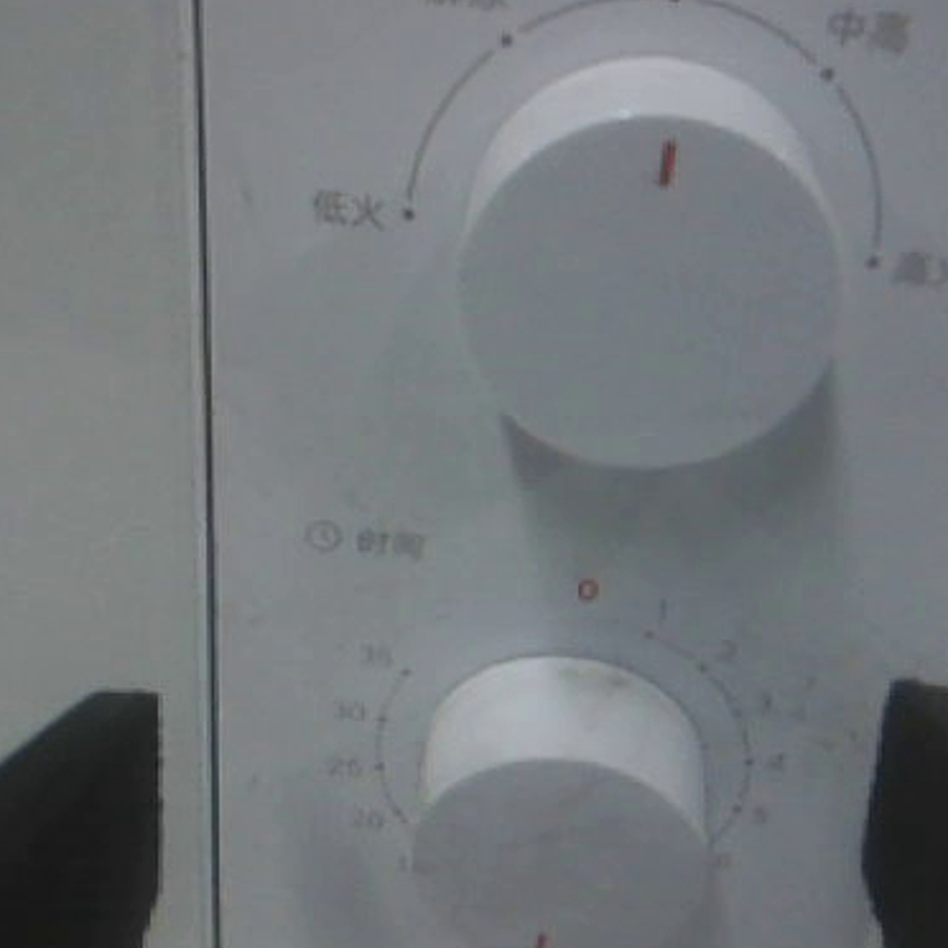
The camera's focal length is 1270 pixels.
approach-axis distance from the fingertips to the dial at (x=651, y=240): 1.3 centimeters
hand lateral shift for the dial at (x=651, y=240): right by 1.2 centimeters
